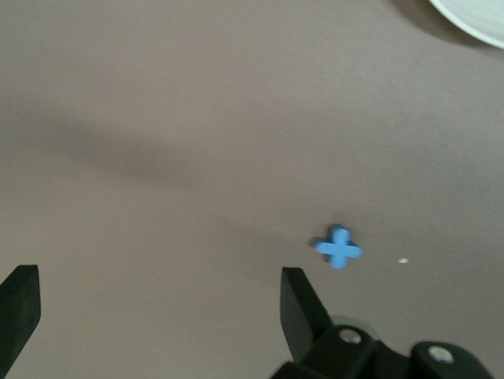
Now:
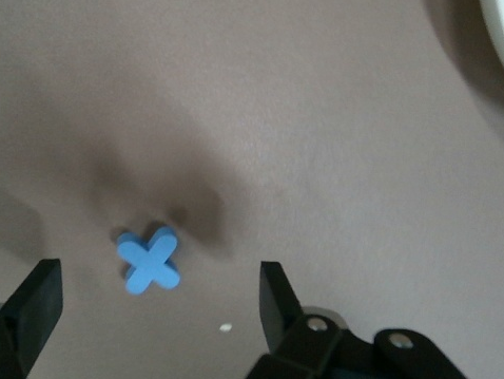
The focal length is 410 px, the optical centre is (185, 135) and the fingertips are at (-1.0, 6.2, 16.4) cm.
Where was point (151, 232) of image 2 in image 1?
[330, 232]
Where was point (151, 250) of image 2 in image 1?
[335, 241]
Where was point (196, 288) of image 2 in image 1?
[373, 248]
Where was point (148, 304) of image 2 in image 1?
[350, 269]
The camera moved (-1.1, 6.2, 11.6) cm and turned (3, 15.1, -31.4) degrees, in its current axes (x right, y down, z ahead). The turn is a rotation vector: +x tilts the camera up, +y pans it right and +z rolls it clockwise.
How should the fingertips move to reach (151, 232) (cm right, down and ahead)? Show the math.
Match in image 1: (330, 232)
Lens distortion: small
Without the rotation = (330, 232) rotated by (-3, -15.1, 31.4) degrees = (148, 282)
Parallax in y = 282 − 232 = 50 px
Pixels from centre = 282 − 135 = 147 px
Depth = (focal length × move down − pixels from centre × move ahead) / parallax = (410 × 6.2 − 147 × 11.6) / 50 = (2542 − 1705.2) / 50 = 836.8 / 50 = 16.7 cm
Right of the camera = (x − centre x) × depth / focal length = (151 − 185) × 16.7 / 410 = -1.4 cm
Down from the camera = (y − centre y) × depth / focal length = (232 − 135) × 16.7 / 410 = 4.0 cm
From the fingertips = (right, down, depth) − fingertips = (-1.4, 4.0, 16.7) − (-1.0, 6.2, 16.4) = (-0.4, -2.2, 0.3) cm
If I closed now, would that point be between the fingertips? no
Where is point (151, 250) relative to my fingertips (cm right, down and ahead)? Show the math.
Match in image 1: (335, 241)
Lens distortion: small
Without the rotation = (335, 241) rotated by (-3, -15.1, 31.4) degrees = (148, 292)
Parallax in y = 292 − 250 = 42 px
Pixels from centre = 292 − 135 = 157 px
Depth = (focal length × move down − pixels from centre × move ahead) / parallax = (410 × 6.2 − 157 × 11.6) / 42 = (2542 − 1821.2) / 42 = 720.8 / 42 = 17.2 cm
Right of the camera = (x − centre x) × depth / focal length = (151 − 185) × 17.2 / 410 = -1.4 cm
Down from the camera = (y − centre y) × depth / focal length = (250 − 135) × 17.2 / 410 = 4.8 cm
From the fingertips = (right, down, depth) − fingertips = (-1.4, 4.8, 17.2) − (-1.0, 6.2, 16.4) = (-0.4, -1.4, 0.8) cm
If I closed now, would that point be between the fingertips? maybe
